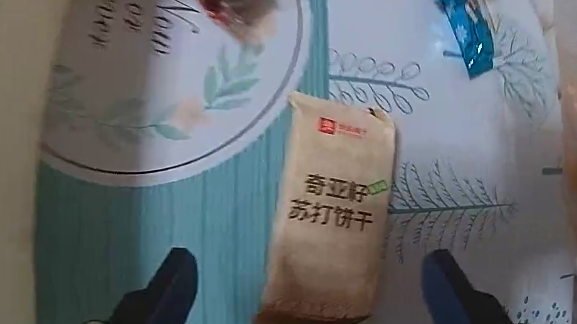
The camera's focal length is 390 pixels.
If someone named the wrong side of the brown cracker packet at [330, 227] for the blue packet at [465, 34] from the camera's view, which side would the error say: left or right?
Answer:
left
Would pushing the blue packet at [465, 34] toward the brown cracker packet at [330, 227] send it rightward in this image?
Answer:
no
